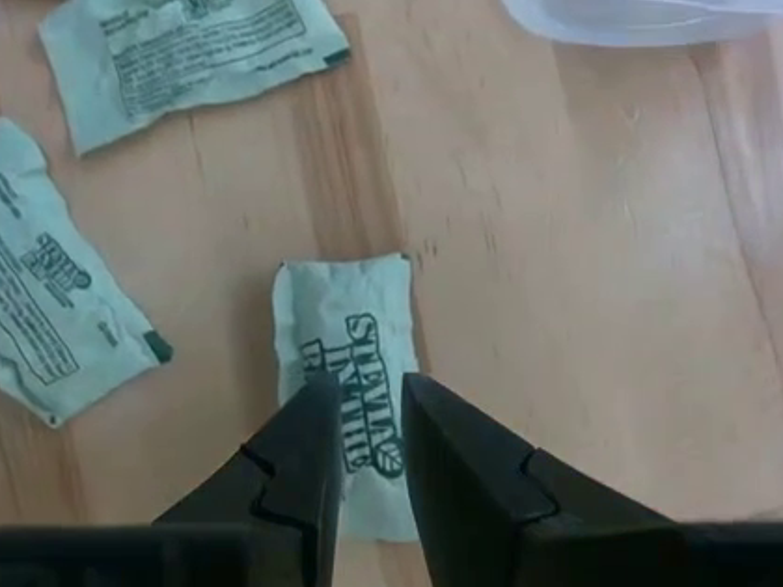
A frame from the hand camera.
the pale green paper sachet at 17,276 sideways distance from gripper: Left: 2.7in
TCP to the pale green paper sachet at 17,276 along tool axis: 0.5in
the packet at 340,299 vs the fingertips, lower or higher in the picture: Higher
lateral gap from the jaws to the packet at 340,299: Left: 0.3in
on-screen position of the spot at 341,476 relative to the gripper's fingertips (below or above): Below
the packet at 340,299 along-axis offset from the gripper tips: 0.7in
